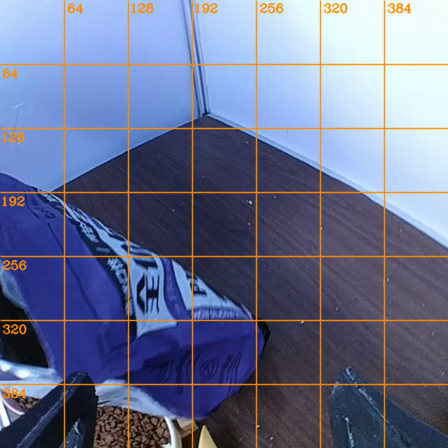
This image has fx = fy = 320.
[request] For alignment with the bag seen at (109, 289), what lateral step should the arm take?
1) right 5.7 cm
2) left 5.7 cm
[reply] 2) left 5.7 cm
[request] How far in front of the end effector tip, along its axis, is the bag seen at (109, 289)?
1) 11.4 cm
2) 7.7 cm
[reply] 2) 7.7 cm
